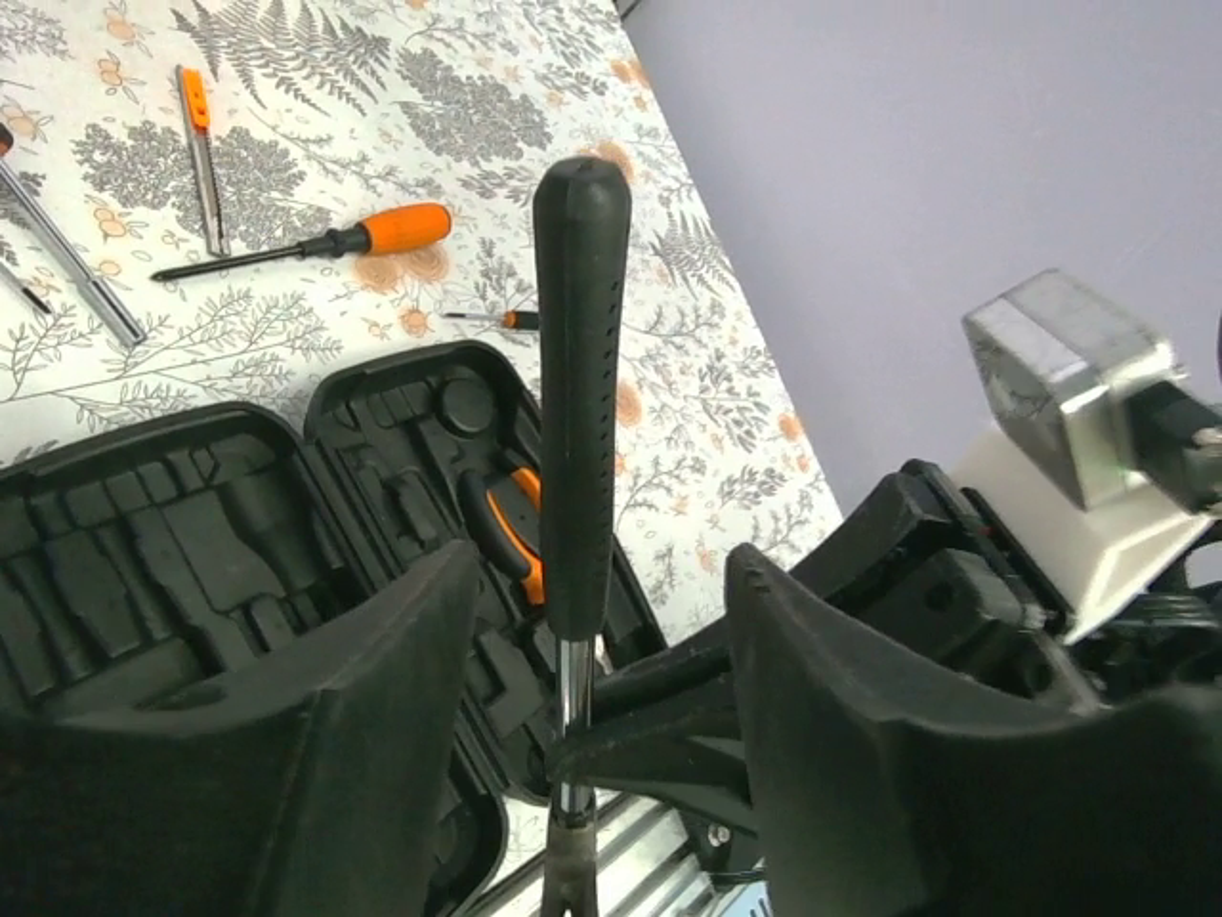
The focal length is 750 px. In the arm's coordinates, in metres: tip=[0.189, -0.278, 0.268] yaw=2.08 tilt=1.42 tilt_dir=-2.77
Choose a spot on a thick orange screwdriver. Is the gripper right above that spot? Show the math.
Thick orange screwdriver: pixel (409, 228)
Going straight down, the gripper lands at: (212, 722)
Gap right in the picture ≈ 0.038 m
Gap up in the picture ≈ 0.300 m
Picture right, in the arm's axes = (cos(yaw), sin(yaw)) = (cos(2.08), sin(2.08)) = (-0.487, 0.873)
Picture up, in the arm's axes = (-sin(yaw), cos(yaw)) = (-0.873, -0.487)
Move = gap right × picture right + gap up × picture up = 0.038 × (-0.487, 0.873) + 0.300 × (-0.873, -0.487) = (-0.280, -0.113) m
New position = tip + move = (0.189, -0.278) + (-0.280, -0.113) = (-0.091, -0.391) m
Length of the move = √((-0.280)² + (-0.113)²) = 0.302 m
Lined up (within 0.02 m)? 0.302 ≥ 0.02, so no
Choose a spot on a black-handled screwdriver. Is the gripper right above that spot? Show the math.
Black-handled screwdriver: pixel (583, 199)
Going straight down, the gripper lands at: (212, 722)
Gap right in the picture ≈ -0.038 m (as if seen from straight overhead; perspective puts the point's pixel right of the landing spot)
Gap up in the picture ≈ 0.042 m
Picture right, in the arm's axes = (cos(yaw), sin(yaw)) = (cos(2.08), sin(2.08)) = (-0.487, 0.873)
Picture up, in the arm's axes = (-sin(yaw), cos(yaw)) = (-0.873, -0.487)
Move = gap right × picture right + gap up × picture up = -0.038 × (-0.487, 0.873) + 0.042 × (-0.873, -0.487) = (-0.018, -0.054) m
New position = tip + move = (0.189, -0.278) + (-0.018, -0.054) = (0.171, -0.332) m
Length of the move = √((-0.018)² + (-0.054)²) = 0.057 m
Lined up (within 0.02 m)? 0.057 ≥ 0.02, so no
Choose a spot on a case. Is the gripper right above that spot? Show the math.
Case: pixel (176, 545)
Going straight down, the gripper lands at: (212, 722)
Gap right in the picture ≈ -0.037 m
Gap up in the picture ≈ 0.065 m
Picture right, in the arm's axes = (cos(yaw), sin(yaw)) = (cos(2.08), sin(2.08)) = (-0.487, 0.873)
Picture up, in the arm's axes = (-sin(yaw), cos(yaw)) = (-0.873, -0.487)
Move = gap right × picture right + gap up × picture up = -0.037 × (-0.487, 0.873) + 0.065 × (-0.873, -0.487) = (-0.039, -0.064) m
New position = tip + move = (0.189, -0.278) + (-0.039, -0.064) = (0.150, -0.342) m
Length of the move = √((-0.039)² + (-0.064)²) = 0.075 m
Lined up (within 0.02 m)? 0.075 ≥ 0.02, so no
